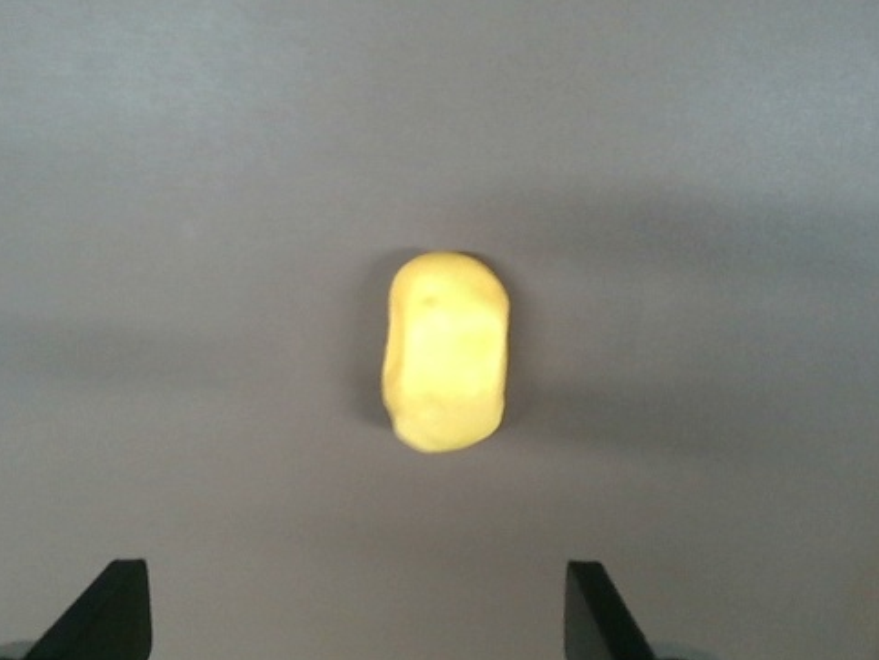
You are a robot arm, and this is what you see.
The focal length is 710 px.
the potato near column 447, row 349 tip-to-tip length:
83 millimetres
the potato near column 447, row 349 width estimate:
50 millimetres
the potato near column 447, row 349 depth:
283 millimetres
